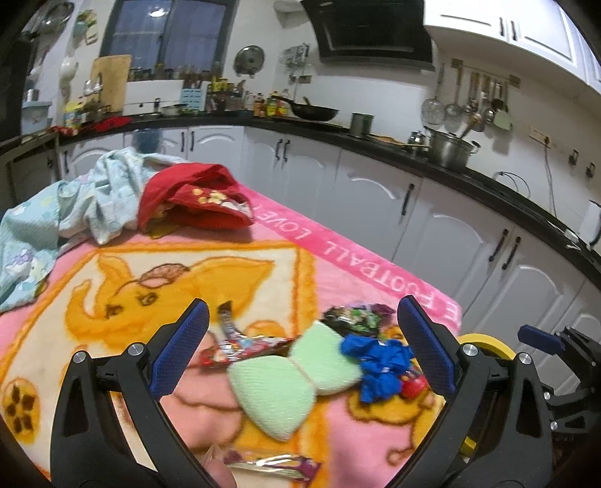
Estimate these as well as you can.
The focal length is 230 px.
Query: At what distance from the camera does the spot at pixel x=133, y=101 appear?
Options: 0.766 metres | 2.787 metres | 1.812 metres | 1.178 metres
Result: 1.178 metres
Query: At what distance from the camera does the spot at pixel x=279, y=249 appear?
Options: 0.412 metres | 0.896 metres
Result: 0.412 metres
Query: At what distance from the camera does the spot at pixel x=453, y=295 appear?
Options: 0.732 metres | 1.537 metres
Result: 0.732 metres
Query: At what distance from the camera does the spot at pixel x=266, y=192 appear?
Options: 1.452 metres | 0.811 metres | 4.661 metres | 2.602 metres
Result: 1.452 metres
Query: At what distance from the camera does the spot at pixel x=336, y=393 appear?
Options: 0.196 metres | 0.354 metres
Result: 0.196 metres
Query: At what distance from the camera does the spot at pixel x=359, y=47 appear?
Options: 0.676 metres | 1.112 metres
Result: 1.112 metres
